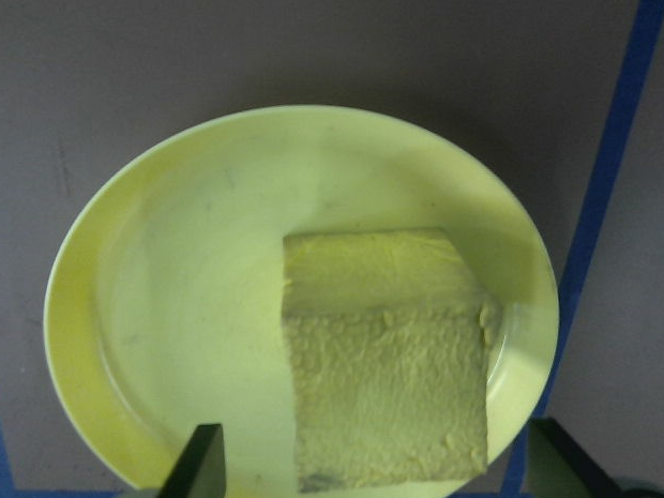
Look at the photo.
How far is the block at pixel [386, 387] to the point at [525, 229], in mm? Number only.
73
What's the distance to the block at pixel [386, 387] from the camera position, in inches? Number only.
5.3
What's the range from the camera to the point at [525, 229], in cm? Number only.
16.5
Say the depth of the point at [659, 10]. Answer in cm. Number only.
15.9
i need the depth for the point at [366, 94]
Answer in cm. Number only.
16.4
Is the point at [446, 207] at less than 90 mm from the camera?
no
